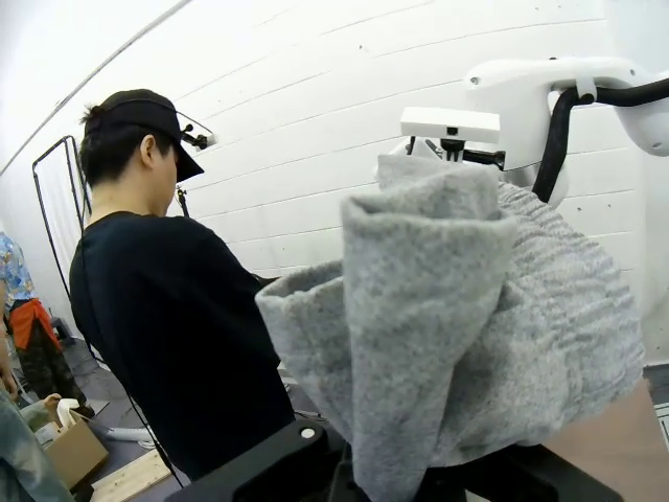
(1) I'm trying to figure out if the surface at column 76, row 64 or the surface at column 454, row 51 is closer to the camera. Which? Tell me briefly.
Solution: The surface at column 454, row 51 is closest.
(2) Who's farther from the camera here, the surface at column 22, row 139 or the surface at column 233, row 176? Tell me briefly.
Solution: The surface at column 22, row 139 is the more distant one.
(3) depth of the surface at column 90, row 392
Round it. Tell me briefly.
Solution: The depth is 2.7 m.
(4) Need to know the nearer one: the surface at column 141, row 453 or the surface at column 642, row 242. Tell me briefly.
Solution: Going with the surface at column 642, row 242.
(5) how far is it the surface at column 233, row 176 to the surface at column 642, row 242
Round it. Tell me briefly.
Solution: About 2.3 m.
